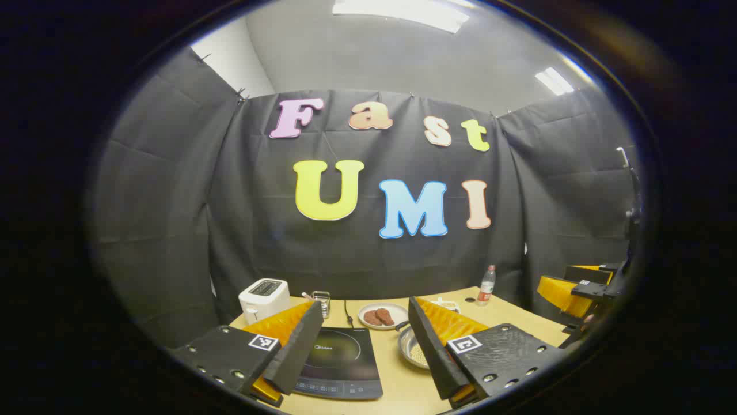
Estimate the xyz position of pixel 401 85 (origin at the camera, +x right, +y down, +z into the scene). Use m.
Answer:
(0.418, -1.790, 1.773)

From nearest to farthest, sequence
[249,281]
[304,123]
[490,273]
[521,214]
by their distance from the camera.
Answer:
[490,273], [249,281], [304,123], [521,214]

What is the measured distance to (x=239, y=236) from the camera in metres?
0.81

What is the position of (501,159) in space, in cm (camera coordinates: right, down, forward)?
(95.5, -40.9, 100.7)

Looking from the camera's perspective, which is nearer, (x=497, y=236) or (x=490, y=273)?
(x=490, y=273)

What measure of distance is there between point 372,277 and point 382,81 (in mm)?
2392

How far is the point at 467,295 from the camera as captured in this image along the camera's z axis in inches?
32.37

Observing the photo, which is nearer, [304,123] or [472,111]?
[304,123]

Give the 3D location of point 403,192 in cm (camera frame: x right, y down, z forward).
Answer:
(18.5, -10.8, 94.0)

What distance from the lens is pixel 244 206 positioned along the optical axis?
832 millimetres

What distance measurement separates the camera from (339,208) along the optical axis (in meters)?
0.90

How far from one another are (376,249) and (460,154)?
2.670 feet

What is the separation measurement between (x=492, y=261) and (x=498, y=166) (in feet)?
2.39

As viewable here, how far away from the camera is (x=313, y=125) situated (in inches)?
36.11

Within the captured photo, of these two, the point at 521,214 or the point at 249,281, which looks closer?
the point at 249,281

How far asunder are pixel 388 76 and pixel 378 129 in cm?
154.8

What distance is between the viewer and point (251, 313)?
1.390 feet

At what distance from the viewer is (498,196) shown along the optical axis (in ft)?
3.24

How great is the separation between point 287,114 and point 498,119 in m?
1.57

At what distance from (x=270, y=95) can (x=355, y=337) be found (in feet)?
5.17

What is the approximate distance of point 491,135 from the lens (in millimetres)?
1022

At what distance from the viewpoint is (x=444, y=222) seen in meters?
0.95

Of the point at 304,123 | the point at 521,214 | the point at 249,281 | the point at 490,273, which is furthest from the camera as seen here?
the point at 521,214
